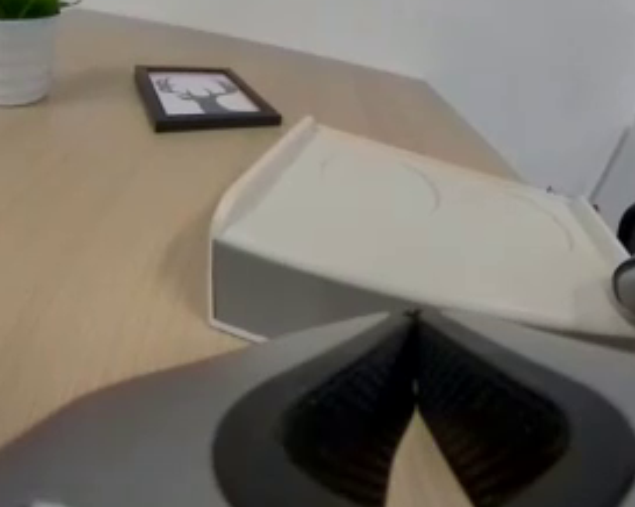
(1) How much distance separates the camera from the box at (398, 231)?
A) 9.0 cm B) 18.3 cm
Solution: B
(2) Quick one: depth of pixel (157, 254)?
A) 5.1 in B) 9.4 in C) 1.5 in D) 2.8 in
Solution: B
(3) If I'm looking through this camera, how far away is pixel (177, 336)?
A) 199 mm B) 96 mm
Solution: A
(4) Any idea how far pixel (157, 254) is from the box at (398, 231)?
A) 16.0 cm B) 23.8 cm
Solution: A
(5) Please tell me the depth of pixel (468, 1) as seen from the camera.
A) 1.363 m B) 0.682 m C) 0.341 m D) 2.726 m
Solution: B
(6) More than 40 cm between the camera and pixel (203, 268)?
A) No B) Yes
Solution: A
